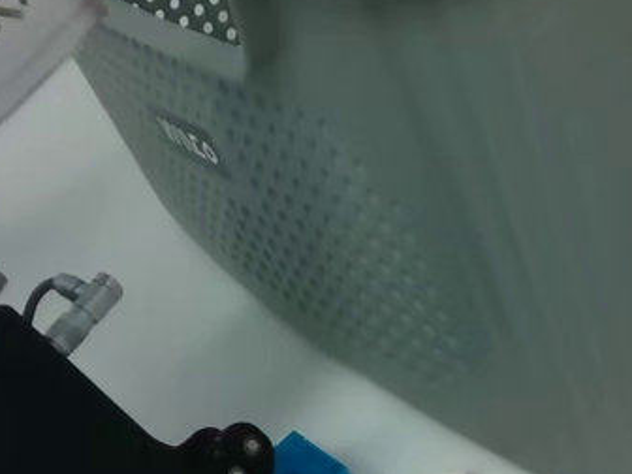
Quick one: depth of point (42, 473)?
Around 265 mm

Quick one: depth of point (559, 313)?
Around 295 mm

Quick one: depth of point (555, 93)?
Around 251 mm

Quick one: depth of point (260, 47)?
Around 290 mm

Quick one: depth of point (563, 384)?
Around 315 mm

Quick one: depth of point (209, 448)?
Around 289 mm

